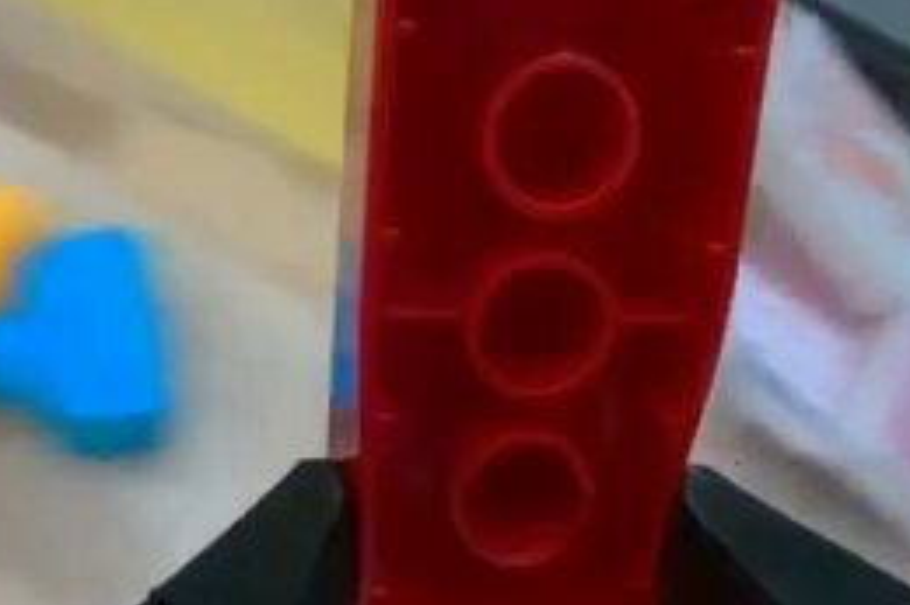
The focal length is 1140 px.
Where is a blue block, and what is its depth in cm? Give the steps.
Position in the image: (68, 361)
Edges: (53, 239), (70, 445)
Apparent span = √((70 - 53)² + (445 - 239)²) = 207 px
Physical span ≈ 6.3 cm
Distance from the camera = focal length · physical span / apparent span = 1140 · 6.3 / 207 = 34.7 cm
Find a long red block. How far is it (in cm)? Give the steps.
Position in the image: (558, 50)
Edges: (350, 289), (727, 318)
Apparent span = √((727 - 350)² + (318 - 289)²) = 378 px
Physical span ≈ 3.3 cm
Distance from the camera = focal length · physical span / apparent span = 1140 · 3.3 / 378 = 10.0 cm
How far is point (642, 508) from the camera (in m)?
0.10
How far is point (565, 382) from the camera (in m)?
0.10
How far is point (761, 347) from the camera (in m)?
0.38
